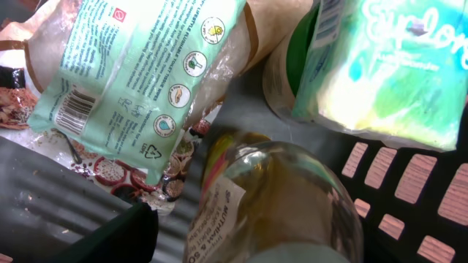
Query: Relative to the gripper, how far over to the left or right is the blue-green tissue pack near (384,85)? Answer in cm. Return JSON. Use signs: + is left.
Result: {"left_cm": -4.9}
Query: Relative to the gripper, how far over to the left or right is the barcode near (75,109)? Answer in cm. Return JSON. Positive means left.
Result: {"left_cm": 8.5}
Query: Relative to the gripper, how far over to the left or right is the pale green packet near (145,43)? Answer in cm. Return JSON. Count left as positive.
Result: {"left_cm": 4.4}
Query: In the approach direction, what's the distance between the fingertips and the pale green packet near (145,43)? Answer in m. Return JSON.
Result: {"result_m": 0.055}
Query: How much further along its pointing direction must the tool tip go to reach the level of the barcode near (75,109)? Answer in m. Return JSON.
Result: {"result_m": 0.048}
